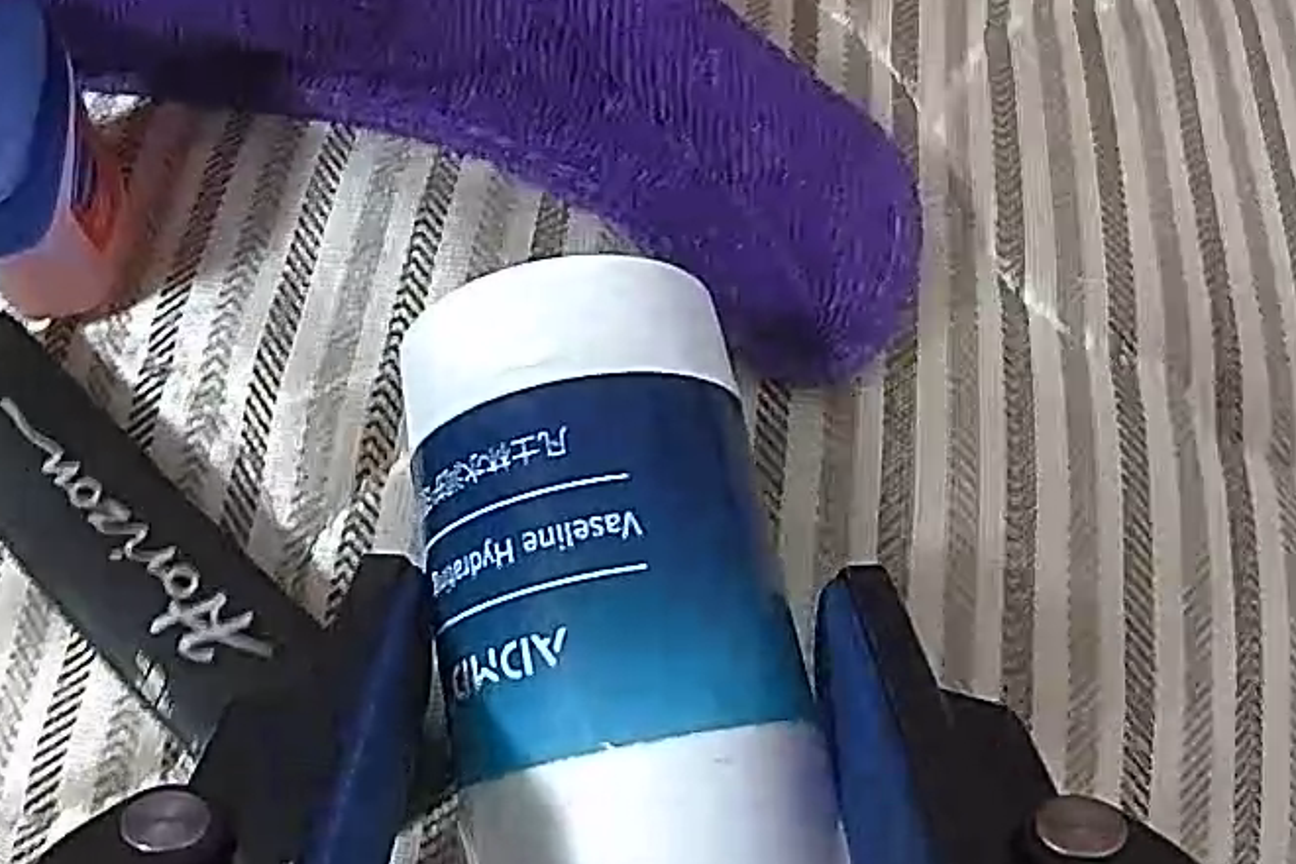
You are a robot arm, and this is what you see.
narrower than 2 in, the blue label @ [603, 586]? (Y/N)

Y

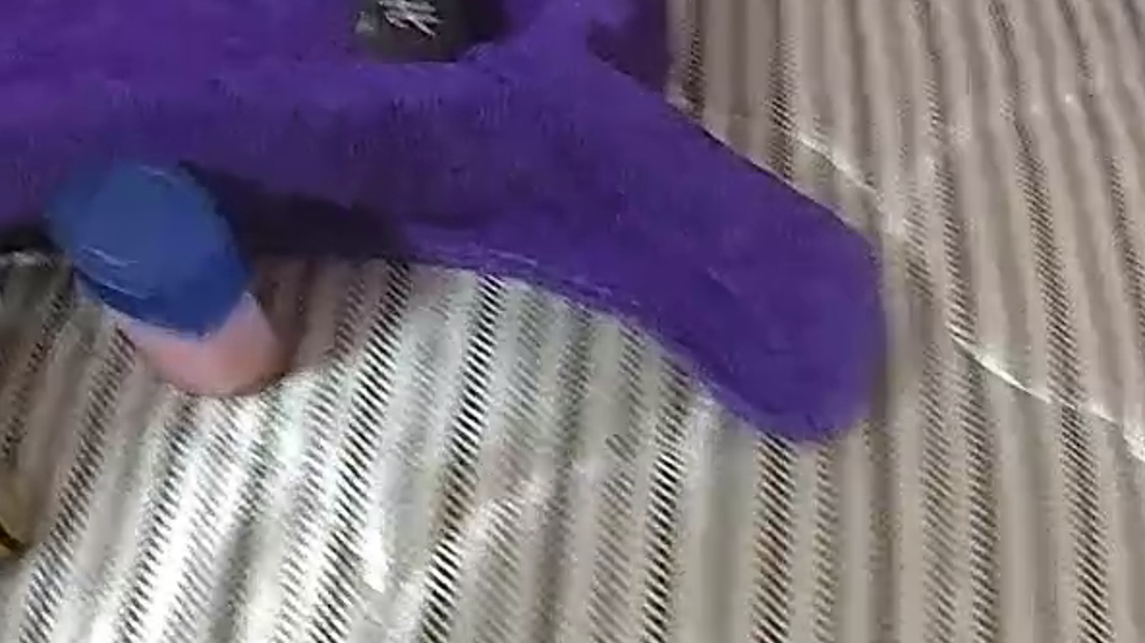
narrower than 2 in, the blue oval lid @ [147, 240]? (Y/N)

Y

